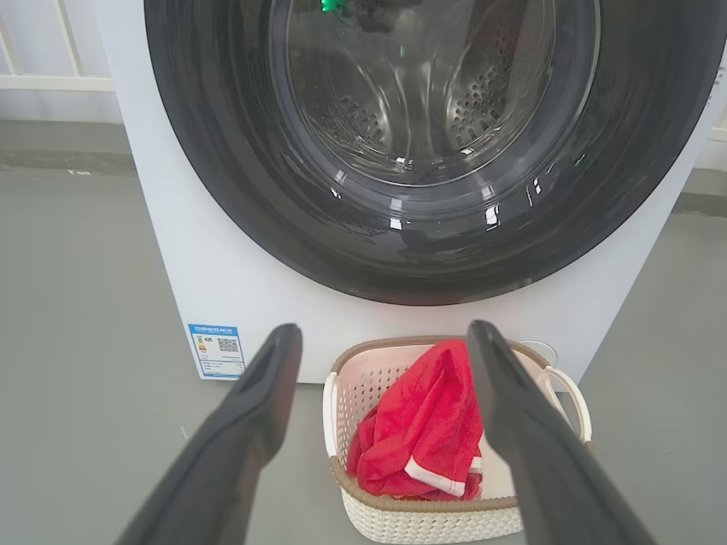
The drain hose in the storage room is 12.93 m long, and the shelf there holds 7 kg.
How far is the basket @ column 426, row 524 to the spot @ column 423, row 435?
Roughly 9.8 centimeters.
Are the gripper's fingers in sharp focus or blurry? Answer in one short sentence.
The gripper's fingers are blurry.
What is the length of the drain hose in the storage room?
12.93 m
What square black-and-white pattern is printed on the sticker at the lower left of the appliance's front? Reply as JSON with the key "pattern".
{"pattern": "QR code"}
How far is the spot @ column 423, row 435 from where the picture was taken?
Roughly 48.4 centimeters.
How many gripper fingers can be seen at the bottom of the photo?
Two fingers
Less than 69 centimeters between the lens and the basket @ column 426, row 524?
Yes.
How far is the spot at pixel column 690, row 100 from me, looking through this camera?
Roughly 37.4 centimeters.
